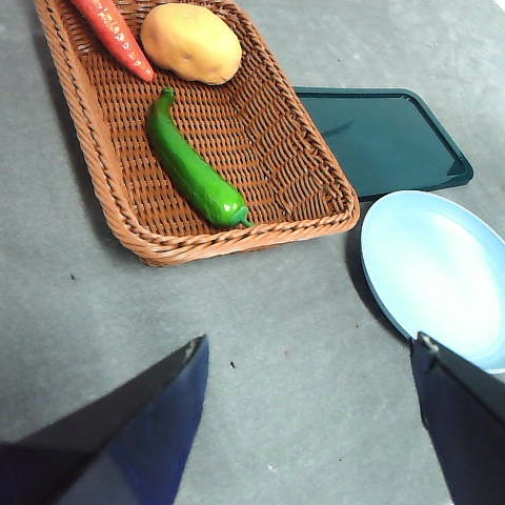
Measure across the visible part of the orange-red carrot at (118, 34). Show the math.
Real size: about 2.6 cm
Edges: (104, 46), (128, 27)
Size in pixels = sqrt((128 - 104)^2 + (46 - 27)^2) = 31 px
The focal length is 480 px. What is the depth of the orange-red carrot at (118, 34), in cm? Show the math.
Depth = focal length * real size / size in pixels = 480 * 2.6 / 31 = 40.3 cm
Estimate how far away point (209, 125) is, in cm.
44.3
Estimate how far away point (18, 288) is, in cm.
30.2
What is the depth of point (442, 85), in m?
0.719
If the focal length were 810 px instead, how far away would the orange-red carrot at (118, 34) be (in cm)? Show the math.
Depth = focal length * real size / size in pixels = 810 * 2.6 / 31 = 67.9 cm
